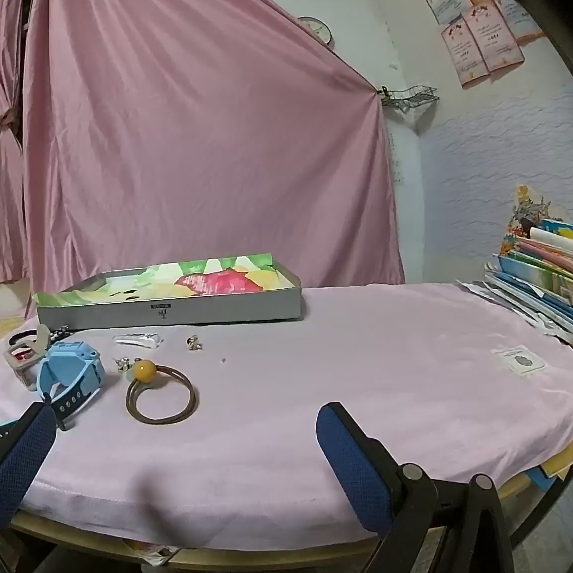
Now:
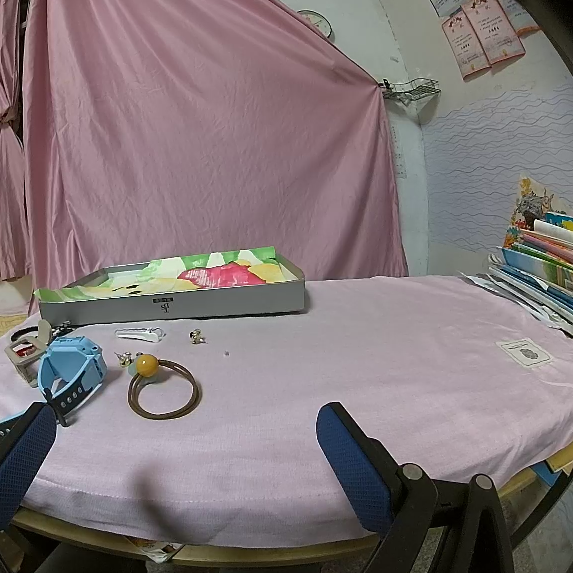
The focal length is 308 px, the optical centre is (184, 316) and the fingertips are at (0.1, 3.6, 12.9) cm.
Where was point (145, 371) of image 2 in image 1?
[143, 377]
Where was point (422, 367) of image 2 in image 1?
[415, 376]
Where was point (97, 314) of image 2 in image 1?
[94, 319]
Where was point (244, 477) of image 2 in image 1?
[240, 483]
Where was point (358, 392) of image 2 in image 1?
[352, 399]
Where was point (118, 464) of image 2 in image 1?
[116, 469]
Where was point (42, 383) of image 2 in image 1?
[41, 387]
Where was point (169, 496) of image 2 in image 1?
[167, 500]
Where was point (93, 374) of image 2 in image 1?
[92, 379]
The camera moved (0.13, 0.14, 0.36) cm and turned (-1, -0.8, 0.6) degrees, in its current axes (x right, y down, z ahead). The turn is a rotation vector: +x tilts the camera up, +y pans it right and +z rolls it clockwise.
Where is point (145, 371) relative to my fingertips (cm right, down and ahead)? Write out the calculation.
Same point in image 1: (143, 377)
Lens distortion: small
With the camera's turn undone = (143, 377) rotated by (1, 0.8, -0.6) degrees = (148, 372)
Parallax in x = 148 - 145 = 3 px, too small to triangulate
Depth ≈ 23.2 cm
Right of the camera = (x - centre x) * depth / focal length = (145 - 184) * 23.2 / 308 = -2.9 cm
Down from the camera = (y - centre y) * depth / focal length = (371 - 316) * 23.2 / 308 = 4.1 cm
From the fingertips = (right, down, depth) - fingertips = (-2.9, 4.1, 23.2) - (0.1, 3.6, 12.9) = (-3.0, 0.5, 10.3) cm
Between the fingers? no
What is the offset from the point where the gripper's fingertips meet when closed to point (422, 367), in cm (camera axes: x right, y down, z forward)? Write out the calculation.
Same point in image 1: (415, 376)
Lens distortion: too large to triangulate
Depth ≈ 19.5 cm
Right of the camera ≈ 19.7 cm
Down from the camera ≈ 4.2 cm
From the fingertips = (right, down, depth) - fingertips = (19.7, 4.2, 19.5) - (0.1, 3.6, 12.9) = (19.6, 0.6, 6.6) cm
Between the fingers? no
